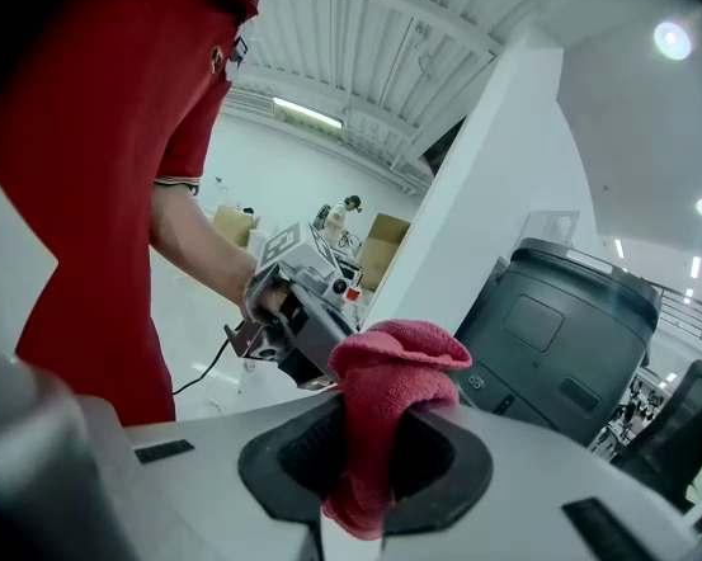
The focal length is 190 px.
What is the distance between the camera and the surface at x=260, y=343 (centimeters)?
Estimated at 17.7cm.
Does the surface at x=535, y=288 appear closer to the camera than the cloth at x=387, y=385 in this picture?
no
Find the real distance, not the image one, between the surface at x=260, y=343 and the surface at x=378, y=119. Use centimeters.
About 280.7cm apart.
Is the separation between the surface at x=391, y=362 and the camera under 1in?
no
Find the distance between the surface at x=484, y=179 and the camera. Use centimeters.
I'd say 45.8cm.
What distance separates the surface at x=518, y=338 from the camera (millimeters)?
I'd estimate 424mm.
